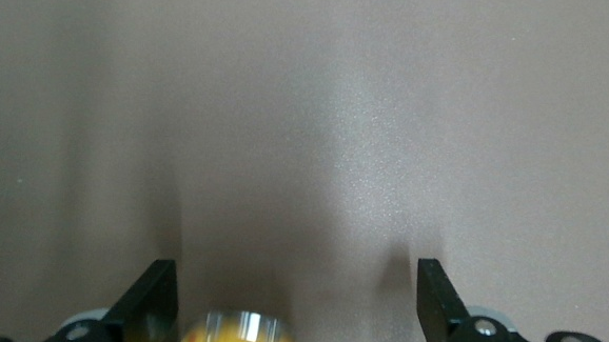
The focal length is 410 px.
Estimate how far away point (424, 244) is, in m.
0.153
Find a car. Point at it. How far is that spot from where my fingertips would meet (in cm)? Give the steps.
Where the fingertips would meet: pixel (297, 267), depth ~ 16.4 cm
Car: pixel (236, 338), depth ~ 13.4 cm
Ahead = object depth - fingertip depth = 13.4 - 16.4 = -3.0 cm
Right of the fingertips ~ -1.8 cm
Down from the fingertips ~ 1.2 cm
Total distance = sqrt(ahead**2 + right**2 + down**2) = sqrt((-3.0)**2 + (-1.8)**2 + 1.2**2) = 3.7 cm
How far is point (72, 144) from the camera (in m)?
0.151
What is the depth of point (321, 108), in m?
0.158
